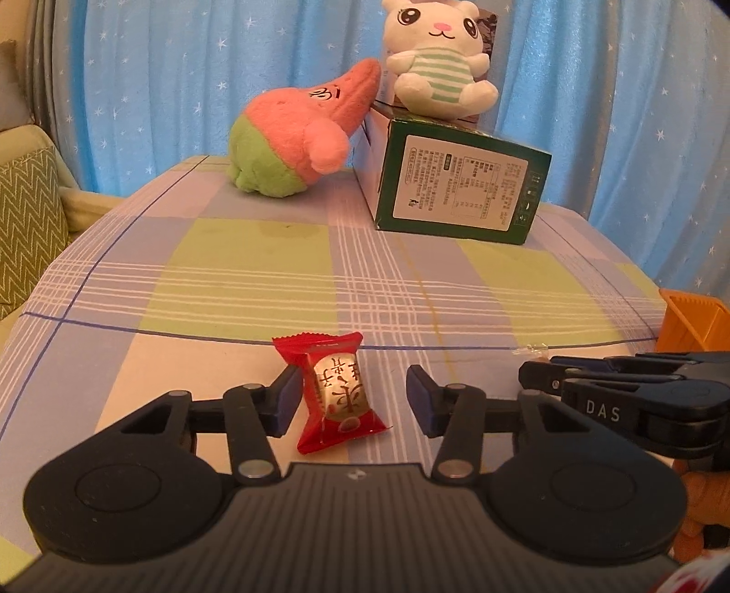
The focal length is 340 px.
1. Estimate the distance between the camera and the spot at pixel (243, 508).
The spot at pixel (243, 508) sits about 4.8 centimetres away.
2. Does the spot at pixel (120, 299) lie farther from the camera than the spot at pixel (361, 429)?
yes
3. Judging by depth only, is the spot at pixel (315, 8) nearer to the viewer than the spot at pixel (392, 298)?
no
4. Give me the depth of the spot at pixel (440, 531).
4.4 centimetres.
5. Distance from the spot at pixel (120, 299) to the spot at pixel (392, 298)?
My estimate is 22.4 centimetres.
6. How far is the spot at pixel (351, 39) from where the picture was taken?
It's about 57.3 centimetres away.
